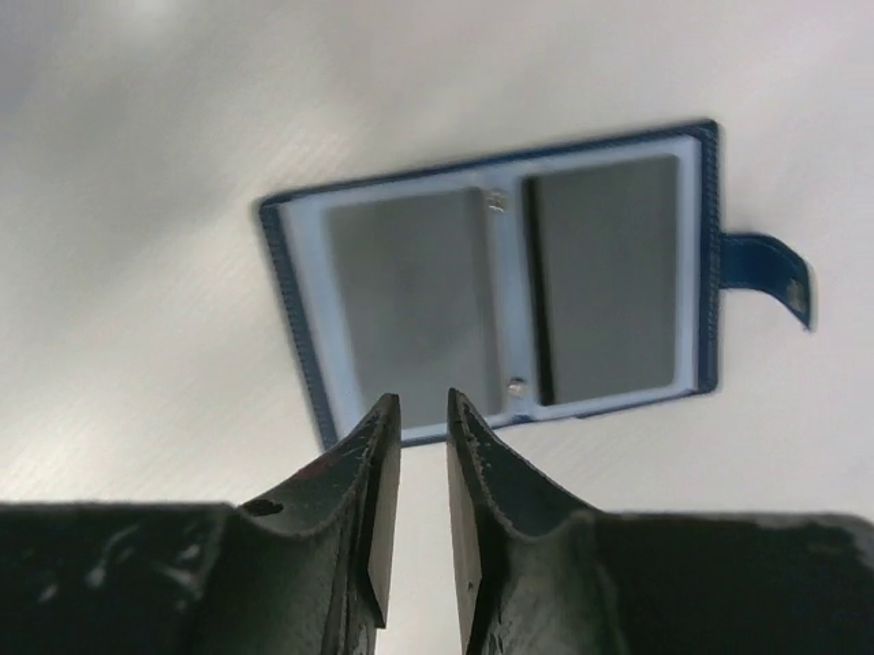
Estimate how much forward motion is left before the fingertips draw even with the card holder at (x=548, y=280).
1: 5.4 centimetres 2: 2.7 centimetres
1: 5.4 centimetres
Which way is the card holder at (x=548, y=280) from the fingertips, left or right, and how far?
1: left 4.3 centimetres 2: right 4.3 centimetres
2: right 4.3 centimetres
